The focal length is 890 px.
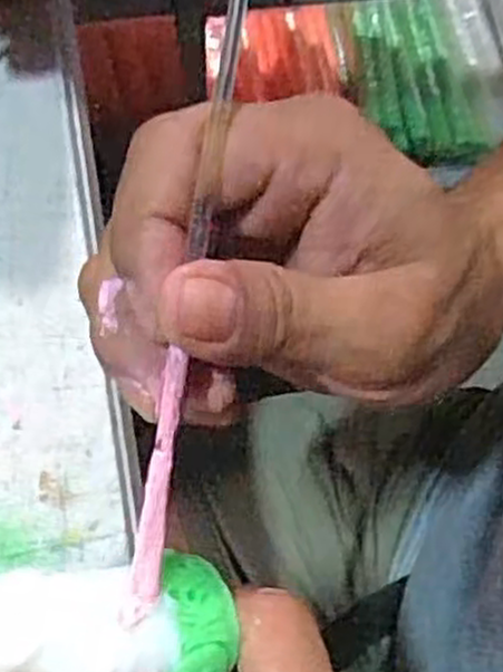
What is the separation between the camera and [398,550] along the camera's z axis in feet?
1.671

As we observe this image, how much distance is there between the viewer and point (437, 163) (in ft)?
3.602

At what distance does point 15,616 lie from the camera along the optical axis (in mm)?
209

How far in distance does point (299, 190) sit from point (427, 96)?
0.958 metres

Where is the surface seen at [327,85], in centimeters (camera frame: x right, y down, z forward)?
(8.9, -29.8, 112.1)

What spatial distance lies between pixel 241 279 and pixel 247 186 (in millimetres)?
23

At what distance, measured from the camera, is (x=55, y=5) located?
40.4cm

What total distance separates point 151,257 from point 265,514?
336 mm

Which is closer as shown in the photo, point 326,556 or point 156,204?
point 156,204

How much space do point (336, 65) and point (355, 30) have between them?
4.4cm

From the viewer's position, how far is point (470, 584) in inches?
14.24

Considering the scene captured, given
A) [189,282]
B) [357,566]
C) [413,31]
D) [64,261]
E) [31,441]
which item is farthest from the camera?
[413,31]

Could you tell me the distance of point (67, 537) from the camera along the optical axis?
302mm

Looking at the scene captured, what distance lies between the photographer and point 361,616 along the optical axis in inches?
20.23

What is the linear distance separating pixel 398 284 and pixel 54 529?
0.501 ft

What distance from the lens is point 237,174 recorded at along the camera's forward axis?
214 mm

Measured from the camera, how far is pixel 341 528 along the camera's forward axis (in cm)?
51.6

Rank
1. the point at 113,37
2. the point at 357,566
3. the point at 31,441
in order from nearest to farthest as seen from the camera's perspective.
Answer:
the point at 31,441 → the point at 357,566 → the point at 113,37

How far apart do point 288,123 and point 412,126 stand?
3.032ft

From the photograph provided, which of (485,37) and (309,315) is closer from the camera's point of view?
(309,315)

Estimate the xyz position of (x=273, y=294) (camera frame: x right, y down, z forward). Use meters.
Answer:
(0.005, -0.009, 0.214)

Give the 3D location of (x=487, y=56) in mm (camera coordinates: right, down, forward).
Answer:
(286, -337, 1153)

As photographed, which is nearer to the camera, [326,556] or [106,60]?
[326,556]
